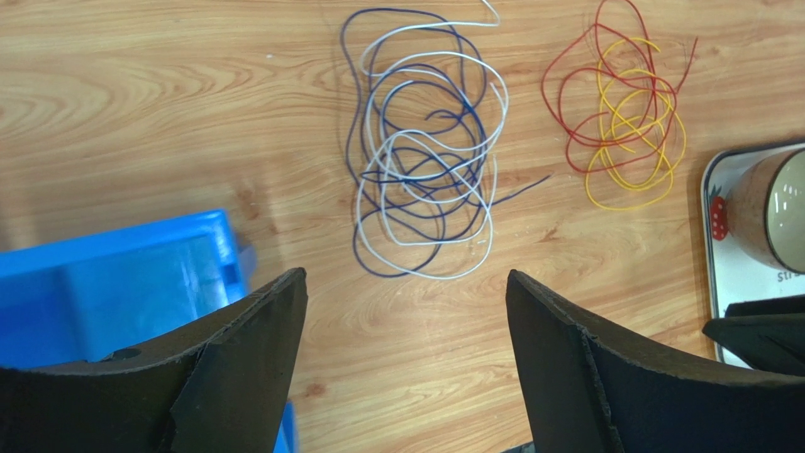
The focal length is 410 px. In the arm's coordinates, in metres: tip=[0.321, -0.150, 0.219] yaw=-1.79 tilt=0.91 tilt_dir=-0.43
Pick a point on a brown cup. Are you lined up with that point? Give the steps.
Brown cup: at (767, 195)
Going straight down, the gripper lands at: (342, 252)
Gap right in the picture: about 0.400 m
Gap up in the picture: about 0.058 m
Picture right, in the arm's axes = (cos(yaw), sin(yaw)) = (cos(-1.79), sin(-1.79)) = (-0.217, -0.976)
Picture up, in the arm's axes = (-sin(yaw), cos(yaw)) = (0.976, -0.217)
Move = gap right * picture right + gap up * picture up = 0.400 * (-0.217, -0.976) + 0.058 * (0.976, -0.217) = (-0.030, -0.403) m
Goal = tip + move = (0.321, -0.150) + (-0.030, -0.403) = (0.291, -0.553) m
Distance to move = sqrt((-0.030)^2 + (-0.403)^2) = 0.404 m
Lined up (within 0.02 m)? 0.404 >= 0.02, so no
